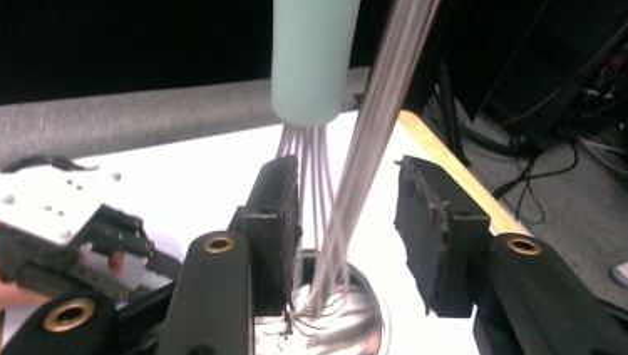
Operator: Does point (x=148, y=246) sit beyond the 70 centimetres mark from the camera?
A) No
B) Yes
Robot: A
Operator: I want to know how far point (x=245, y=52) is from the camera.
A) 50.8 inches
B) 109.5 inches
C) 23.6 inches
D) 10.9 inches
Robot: A
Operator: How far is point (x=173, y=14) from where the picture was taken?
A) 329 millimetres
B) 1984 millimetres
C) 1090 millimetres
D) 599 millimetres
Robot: C
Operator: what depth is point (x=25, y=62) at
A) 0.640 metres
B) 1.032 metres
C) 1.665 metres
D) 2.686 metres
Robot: B
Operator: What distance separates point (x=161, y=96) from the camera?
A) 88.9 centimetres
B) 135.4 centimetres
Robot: B
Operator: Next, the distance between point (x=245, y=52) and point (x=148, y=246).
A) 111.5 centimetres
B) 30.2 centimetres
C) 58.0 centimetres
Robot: A
